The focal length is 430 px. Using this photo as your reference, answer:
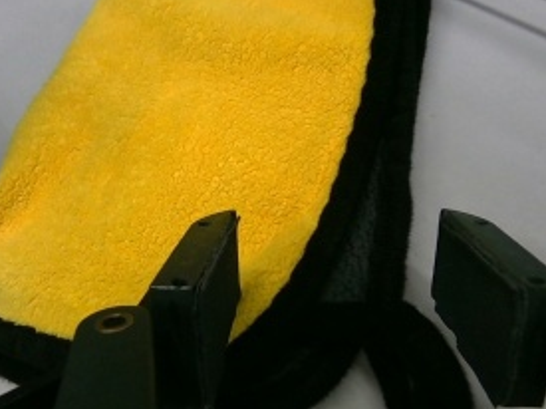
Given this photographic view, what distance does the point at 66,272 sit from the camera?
13.3 cm

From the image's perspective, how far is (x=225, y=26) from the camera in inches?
6.69

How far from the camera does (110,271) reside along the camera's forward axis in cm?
13.1

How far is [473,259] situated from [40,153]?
0.151 m

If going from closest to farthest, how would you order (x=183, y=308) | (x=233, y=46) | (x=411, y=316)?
(x=183, y=308) < (x=411, y=316) < (x=233, y=46)

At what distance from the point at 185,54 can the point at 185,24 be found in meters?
0.014

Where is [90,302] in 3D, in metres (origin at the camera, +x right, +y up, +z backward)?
(-0.047, -0.025, -0.113)

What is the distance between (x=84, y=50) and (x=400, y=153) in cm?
14.1

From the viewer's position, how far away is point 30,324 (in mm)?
117

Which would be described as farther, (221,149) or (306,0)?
(306,0)

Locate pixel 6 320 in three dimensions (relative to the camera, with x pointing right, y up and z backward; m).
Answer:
(-0.079, -0.035, -0.133)

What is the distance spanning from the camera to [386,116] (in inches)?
5.54

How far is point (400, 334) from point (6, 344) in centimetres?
10.3

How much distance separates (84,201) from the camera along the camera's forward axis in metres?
0.149

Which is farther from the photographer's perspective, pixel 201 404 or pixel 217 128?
pixel 217 128

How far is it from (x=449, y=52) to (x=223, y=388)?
14.7 cm

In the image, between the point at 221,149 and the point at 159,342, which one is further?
the point at 221,149

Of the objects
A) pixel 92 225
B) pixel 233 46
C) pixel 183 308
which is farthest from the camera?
pixel 233 46

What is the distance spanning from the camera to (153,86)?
0.169 meters

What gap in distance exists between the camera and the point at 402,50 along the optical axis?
0.153 metres

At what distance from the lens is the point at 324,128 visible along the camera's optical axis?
0.140 metres

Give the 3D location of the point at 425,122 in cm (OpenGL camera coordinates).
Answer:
(5.5, 2.9, -15.1)

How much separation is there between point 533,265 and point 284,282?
0.065 metres
